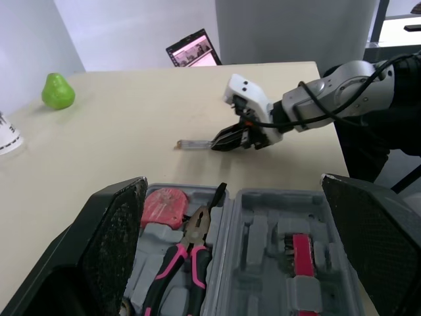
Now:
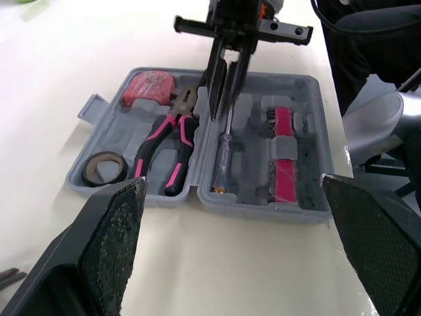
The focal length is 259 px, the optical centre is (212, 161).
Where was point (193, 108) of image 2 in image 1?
[205, 236]
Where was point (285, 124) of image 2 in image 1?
[304, 258]
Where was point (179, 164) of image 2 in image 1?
out of view
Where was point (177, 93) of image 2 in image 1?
[190, 214]
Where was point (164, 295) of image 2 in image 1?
out of view
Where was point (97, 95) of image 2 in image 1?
hidden
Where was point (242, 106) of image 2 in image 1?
[257, 232]
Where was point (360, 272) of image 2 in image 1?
on the gripper
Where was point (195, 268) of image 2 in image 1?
out of view
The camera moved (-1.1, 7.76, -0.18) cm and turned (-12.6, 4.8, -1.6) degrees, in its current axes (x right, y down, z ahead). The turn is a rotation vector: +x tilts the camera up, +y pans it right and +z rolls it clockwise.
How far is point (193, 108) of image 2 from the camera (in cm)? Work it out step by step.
Match in image 1: (205, 236)
Lens distortion: small
Without the rotation = (205, 236) rotated by (12.6, -4.8, 1.6) degrees = (183, 177)
Parallax in y = 177 − 108 = 69 px
Pixels from centre = 177 − 161 = 16 px
Depth = (focal length × move down − pixels from centre × move ahead) ÷ parallax = (259 × 7.76 − 16 × (-0.18)) ÷ 69 = (2009.84 − (-2.88)) ÷ 69 = 2012.72 ÷ 69 = 29.2 cm
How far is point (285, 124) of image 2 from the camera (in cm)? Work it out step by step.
Match in image 1: (304, 258)
Lens distortion: small
Without the rotation = (304, 258) rotated by (12.6, -4.8, 1.6) degrees = (274, 198)
Parallax in y = 198 − 124 = 74 px
Pixels from centre = 198 − 161 = 37 px
Depth = (focal length × move down − pixels from centre × move ahead) ÷ parallax = (259 × 7.76 − 37 × (-0.18)) ÷ 74 = (2009.84 − (-6.66)) ÷ 74 = 2016.5 ÷ 74 = 27.2 cm
